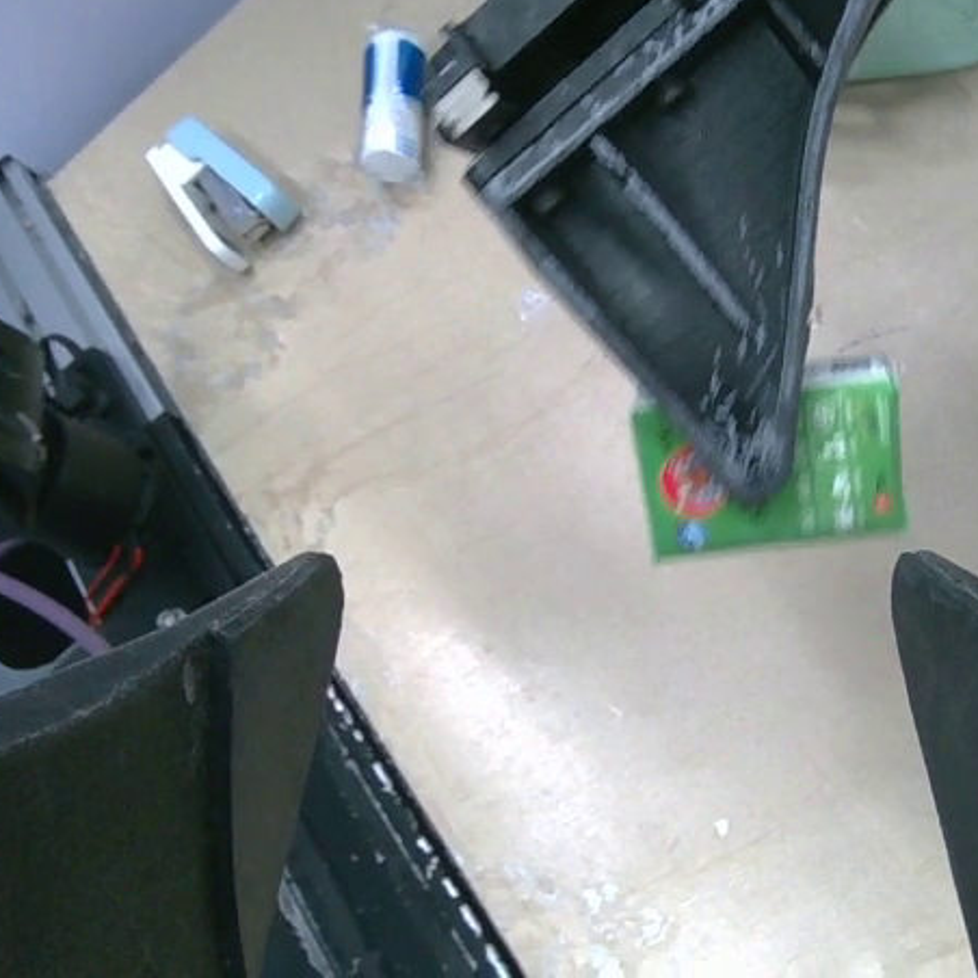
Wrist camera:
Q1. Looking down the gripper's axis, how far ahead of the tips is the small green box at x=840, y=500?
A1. Approximately 37 mm.

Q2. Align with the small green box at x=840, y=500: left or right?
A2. Right.

